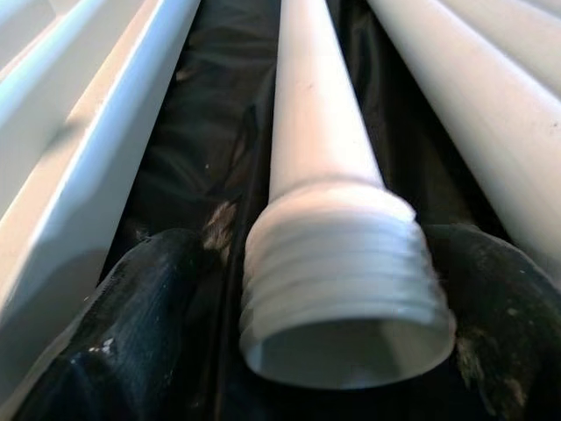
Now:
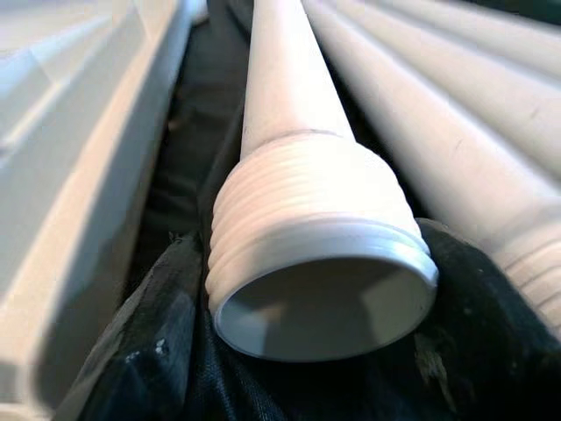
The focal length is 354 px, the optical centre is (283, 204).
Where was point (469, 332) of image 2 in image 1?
on the gripper
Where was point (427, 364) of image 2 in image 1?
on the gripper
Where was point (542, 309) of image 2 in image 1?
out of view
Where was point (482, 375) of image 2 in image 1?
on the gripper
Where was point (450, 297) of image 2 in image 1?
on the gripper
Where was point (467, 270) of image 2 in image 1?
on the gripper
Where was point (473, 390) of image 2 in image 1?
on the gripper
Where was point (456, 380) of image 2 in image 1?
on the gripper
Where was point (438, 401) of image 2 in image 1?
on the gripper
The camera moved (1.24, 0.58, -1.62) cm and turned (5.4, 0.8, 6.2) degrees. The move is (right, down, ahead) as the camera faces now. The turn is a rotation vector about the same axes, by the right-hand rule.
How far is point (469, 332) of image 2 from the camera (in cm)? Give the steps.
Match in image 1: it moves with the camera, so can't triangulate
Depth by eye ~ 6.3 cm
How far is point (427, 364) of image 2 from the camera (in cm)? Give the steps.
Match in image 1: it moves with the camera, so can't triangulate
Depth by eye ~ 7.7 cm
